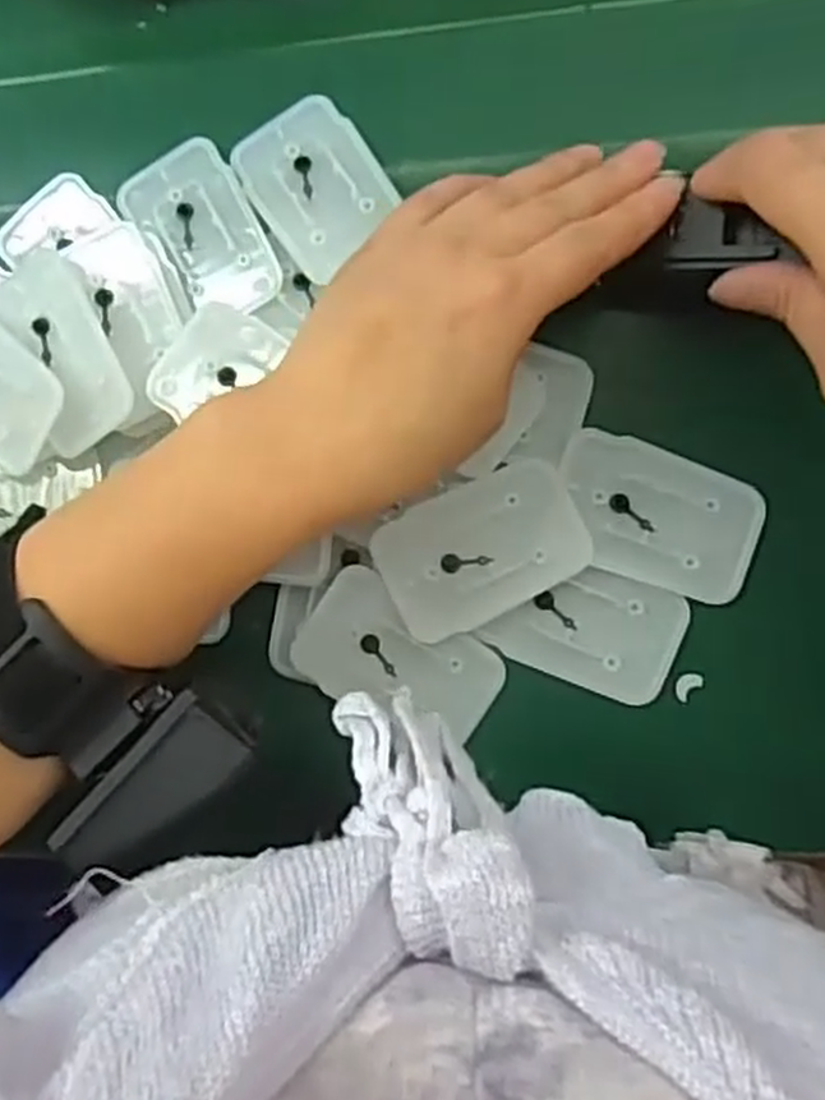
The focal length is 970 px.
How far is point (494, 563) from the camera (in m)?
0.333
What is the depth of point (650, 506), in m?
0.332
